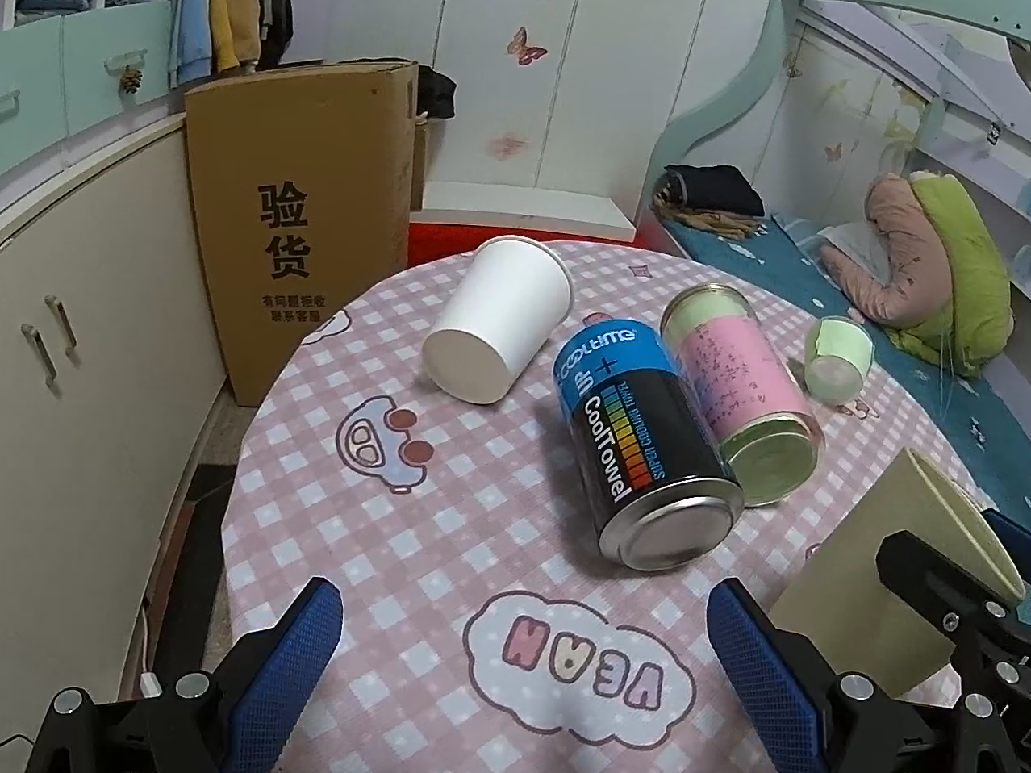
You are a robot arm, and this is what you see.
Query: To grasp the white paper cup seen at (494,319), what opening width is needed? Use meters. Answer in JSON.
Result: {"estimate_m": 0.058}
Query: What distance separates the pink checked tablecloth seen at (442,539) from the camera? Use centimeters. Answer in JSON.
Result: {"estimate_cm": 21.6}
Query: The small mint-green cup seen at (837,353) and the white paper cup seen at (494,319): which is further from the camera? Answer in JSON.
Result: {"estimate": "small mint-green cup"}
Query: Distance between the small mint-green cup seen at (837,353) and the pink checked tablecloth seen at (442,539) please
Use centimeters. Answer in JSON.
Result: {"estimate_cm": 30.4}
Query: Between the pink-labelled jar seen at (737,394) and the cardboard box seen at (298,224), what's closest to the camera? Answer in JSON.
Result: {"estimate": "pink-labelled jar"}
